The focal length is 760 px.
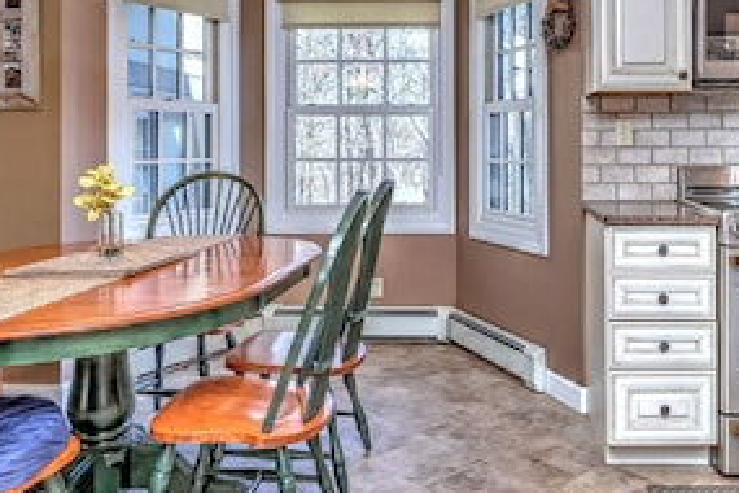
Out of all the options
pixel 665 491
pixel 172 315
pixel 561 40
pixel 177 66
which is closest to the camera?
pixel 172 315

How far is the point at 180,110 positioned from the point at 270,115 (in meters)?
0.57

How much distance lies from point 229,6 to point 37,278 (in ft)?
7.90

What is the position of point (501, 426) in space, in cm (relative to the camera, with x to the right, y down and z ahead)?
(56, 72, 314)

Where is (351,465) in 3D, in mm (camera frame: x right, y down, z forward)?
(-36, 763, 2867)

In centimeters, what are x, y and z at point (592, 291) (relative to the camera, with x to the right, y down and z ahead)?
(87, 17, 286)

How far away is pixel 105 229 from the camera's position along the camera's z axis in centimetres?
257

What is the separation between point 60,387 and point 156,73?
155cm

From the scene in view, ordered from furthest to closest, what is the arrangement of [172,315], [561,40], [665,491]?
[561,40] > [665,491] > [172,315]

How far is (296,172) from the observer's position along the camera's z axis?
15.1ft

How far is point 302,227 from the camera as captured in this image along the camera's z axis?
15.0 ft

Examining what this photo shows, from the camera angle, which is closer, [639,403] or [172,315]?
[172,315]

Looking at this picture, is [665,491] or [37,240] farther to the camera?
[37,240]

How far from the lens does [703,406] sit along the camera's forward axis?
2.59m

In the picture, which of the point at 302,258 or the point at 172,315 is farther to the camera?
the point at 302,258

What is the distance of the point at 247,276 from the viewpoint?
230 centimetres

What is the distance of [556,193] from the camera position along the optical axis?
3.39 metres

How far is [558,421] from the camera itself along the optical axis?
3.17 m

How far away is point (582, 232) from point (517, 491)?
1117mm

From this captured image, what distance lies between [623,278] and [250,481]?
138 cm

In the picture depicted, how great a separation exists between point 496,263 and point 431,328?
678mm

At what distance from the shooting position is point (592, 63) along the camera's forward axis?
2.83 m

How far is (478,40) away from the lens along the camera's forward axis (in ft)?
13.2
